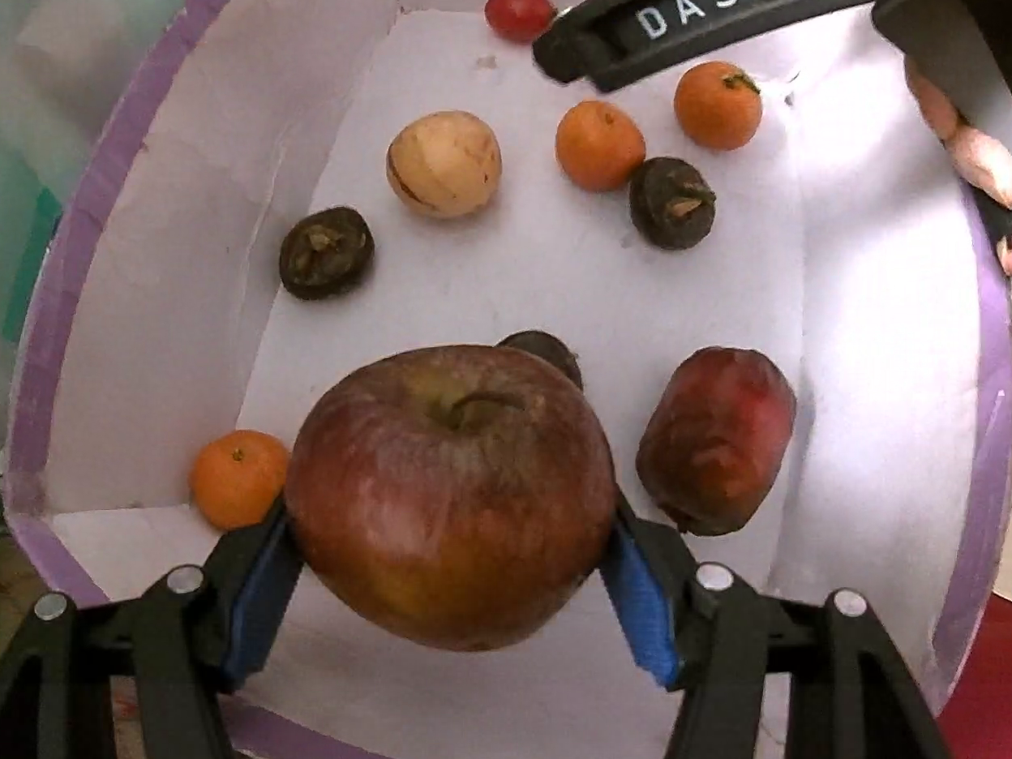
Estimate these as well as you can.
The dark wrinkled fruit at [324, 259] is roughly 4.1 cm across.
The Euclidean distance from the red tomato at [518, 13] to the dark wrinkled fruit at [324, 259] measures 16.5 cm.
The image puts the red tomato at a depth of 21.5 cm.
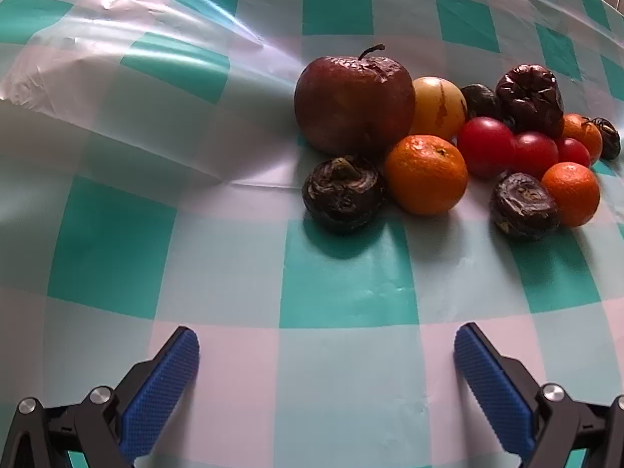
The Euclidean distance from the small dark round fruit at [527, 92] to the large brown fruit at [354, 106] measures 12.8 cm.
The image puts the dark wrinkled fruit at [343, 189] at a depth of 13.4 cm.
